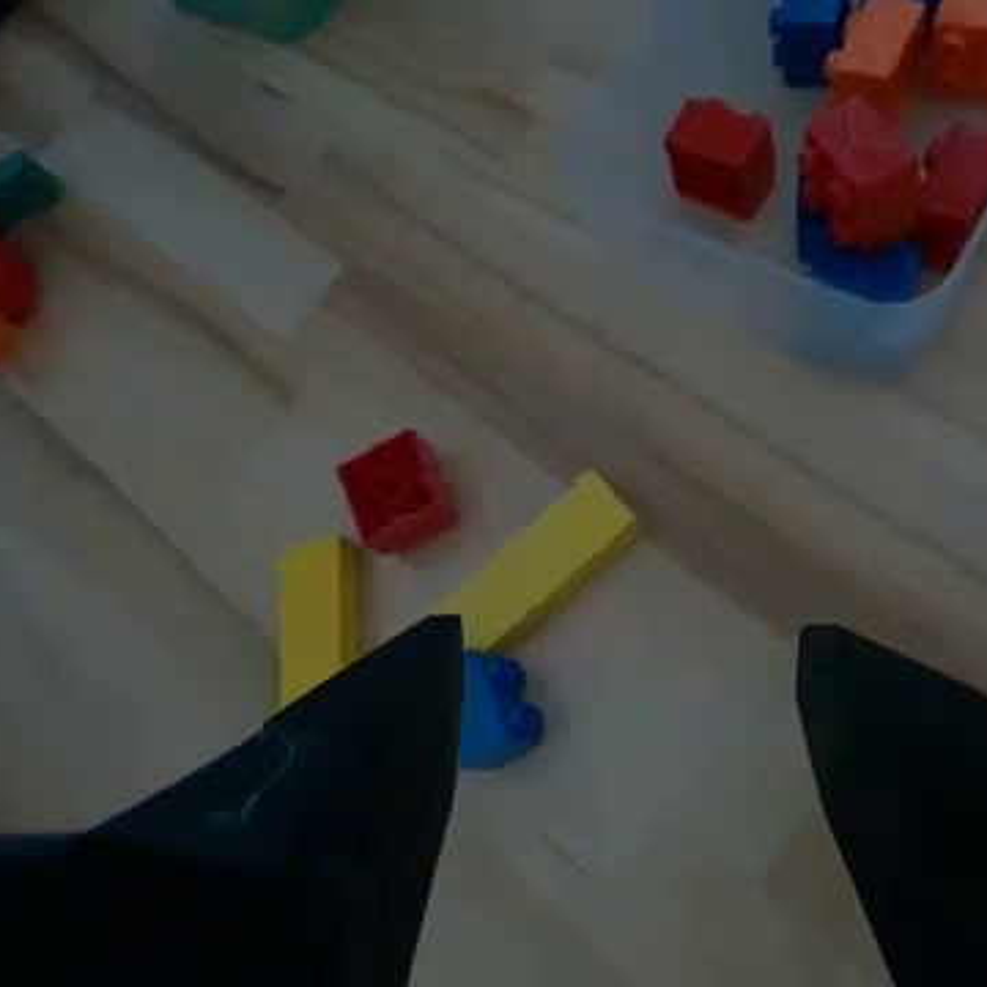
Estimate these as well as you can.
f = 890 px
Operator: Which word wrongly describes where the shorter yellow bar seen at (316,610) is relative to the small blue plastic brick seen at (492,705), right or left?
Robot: Right
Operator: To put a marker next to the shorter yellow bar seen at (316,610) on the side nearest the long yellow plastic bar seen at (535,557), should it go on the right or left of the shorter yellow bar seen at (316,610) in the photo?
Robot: Right
